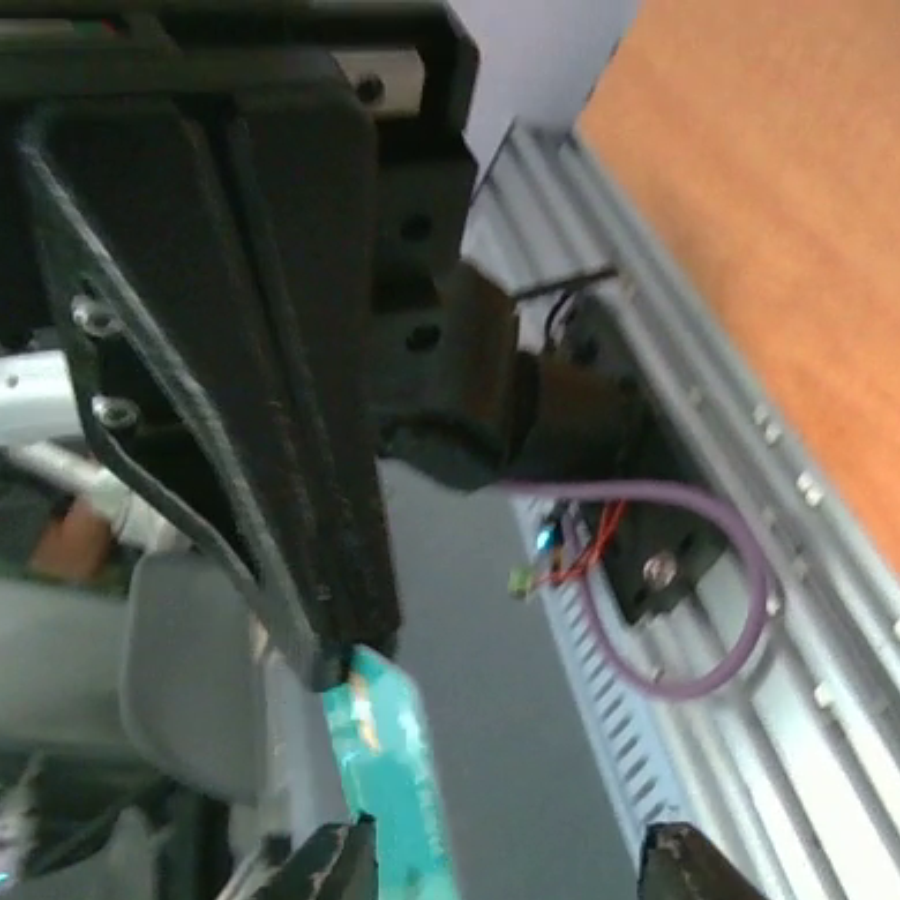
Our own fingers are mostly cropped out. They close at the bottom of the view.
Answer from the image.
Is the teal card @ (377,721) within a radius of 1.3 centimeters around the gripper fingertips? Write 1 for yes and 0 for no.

0

